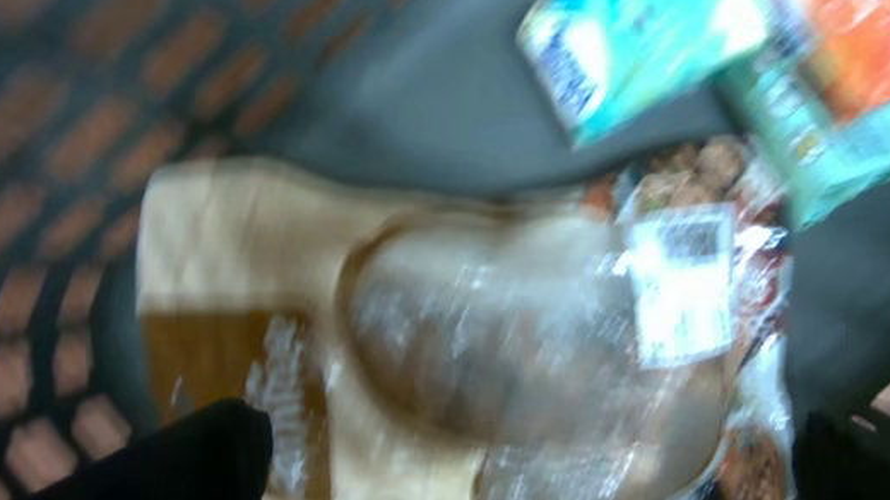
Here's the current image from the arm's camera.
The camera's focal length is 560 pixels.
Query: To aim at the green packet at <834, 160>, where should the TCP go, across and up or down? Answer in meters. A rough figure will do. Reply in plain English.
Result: 0.11 m right and 0.01 m up, roughly.
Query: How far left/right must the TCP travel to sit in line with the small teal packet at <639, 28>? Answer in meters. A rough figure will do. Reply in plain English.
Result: It's 0.04 m right.
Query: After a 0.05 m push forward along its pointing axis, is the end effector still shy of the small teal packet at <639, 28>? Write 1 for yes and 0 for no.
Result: 1
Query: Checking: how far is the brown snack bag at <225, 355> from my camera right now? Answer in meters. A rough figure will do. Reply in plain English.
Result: Roughly 0.18 m from the viewpoint.
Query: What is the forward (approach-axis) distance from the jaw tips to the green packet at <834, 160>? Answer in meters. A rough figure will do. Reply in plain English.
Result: 0.11 m ahead.
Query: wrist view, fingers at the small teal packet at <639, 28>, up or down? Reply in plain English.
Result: Shift up.
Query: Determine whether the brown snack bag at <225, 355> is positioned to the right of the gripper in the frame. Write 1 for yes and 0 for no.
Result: 0
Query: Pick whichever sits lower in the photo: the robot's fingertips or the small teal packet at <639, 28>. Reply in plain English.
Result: The robot's fingertips are lower in the photo.
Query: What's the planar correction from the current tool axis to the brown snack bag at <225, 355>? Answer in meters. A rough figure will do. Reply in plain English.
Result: Move 0.10 m left and 0.04 m down.
